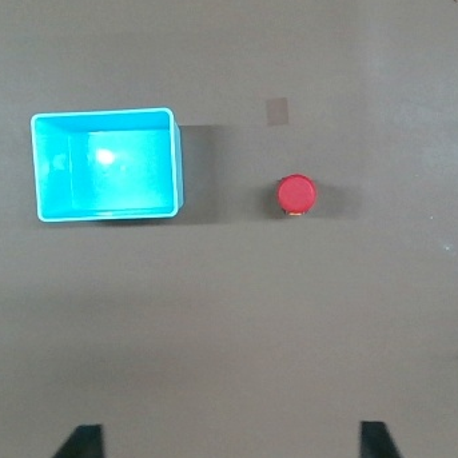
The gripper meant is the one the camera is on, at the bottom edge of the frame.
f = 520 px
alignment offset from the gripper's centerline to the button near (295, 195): right 39 mm / up 81 mm
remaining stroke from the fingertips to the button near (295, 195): 361 mm
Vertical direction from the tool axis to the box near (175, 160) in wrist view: up
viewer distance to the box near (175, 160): 517 mm
